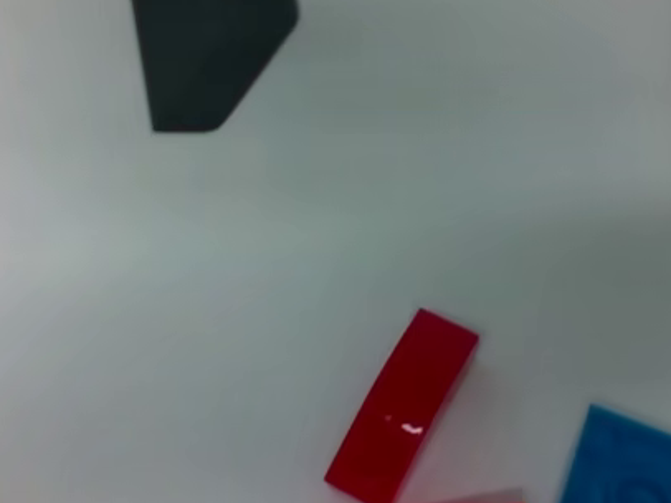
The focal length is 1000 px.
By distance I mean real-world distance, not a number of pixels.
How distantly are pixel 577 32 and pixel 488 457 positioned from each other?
0.468 feet

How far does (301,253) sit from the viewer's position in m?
0.26

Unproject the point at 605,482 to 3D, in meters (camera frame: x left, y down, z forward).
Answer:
(-0.057, 0.048, 0.212)

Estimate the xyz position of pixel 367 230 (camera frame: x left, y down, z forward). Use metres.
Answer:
(-0.008, -0.005, 0.261)

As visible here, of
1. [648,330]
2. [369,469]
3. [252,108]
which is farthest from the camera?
[252,108]

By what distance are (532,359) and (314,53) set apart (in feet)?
0.38

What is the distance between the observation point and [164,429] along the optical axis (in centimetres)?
22.8

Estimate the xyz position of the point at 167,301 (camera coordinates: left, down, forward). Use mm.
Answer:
(42, 13, 247)

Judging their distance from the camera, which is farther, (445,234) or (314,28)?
(314,28)

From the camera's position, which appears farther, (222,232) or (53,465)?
(222,232)

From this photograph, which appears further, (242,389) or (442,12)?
(442,12)

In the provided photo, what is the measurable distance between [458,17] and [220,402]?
0.15m

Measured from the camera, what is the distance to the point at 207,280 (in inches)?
9.89

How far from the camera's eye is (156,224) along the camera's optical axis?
26.1cm

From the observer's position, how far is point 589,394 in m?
0.23

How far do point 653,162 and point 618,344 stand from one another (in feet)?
0.20

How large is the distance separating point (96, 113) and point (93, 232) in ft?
0.14

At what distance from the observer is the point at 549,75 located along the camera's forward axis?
0.29m

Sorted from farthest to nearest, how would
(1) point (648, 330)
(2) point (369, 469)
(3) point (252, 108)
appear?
(3) point (252, 108), (1) point (648, 330), (2) point (369, 469)

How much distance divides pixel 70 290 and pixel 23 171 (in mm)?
42

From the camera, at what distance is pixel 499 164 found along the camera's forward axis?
0.900 feet

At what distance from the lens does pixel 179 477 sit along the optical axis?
22.2 cm

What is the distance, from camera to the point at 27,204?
0.26m
